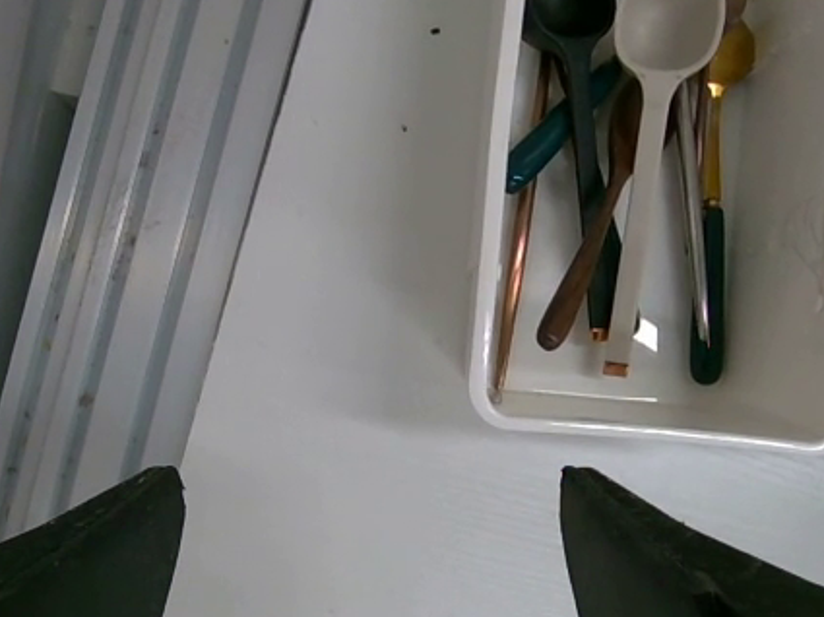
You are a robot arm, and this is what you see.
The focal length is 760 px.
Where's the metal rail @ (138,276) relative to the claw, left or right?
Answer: Pretty sure it's left.
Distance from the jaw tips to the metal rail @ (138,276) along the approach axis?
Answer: Something like 206 millimetres.
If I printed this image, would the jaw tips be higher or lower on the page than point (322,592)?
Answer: The jaw tips are higher in the image.
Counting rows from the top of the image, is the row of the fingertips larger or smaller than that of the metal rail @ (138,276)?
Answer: The row number is larger for the fingertips.
